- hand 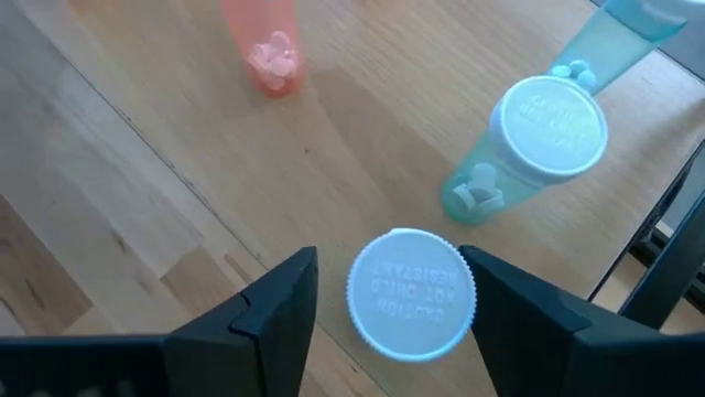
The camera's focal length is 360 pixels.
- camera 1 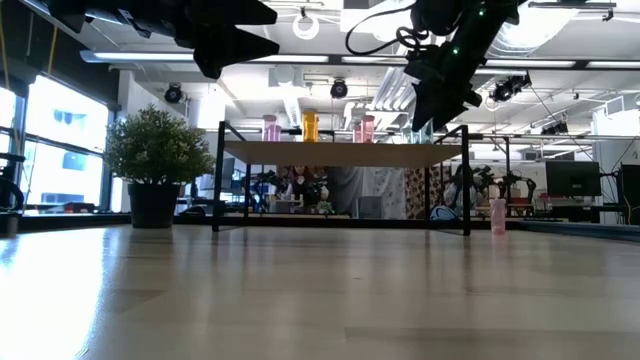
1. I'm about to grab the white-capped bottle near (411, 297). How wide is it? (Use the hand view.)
0.03 m
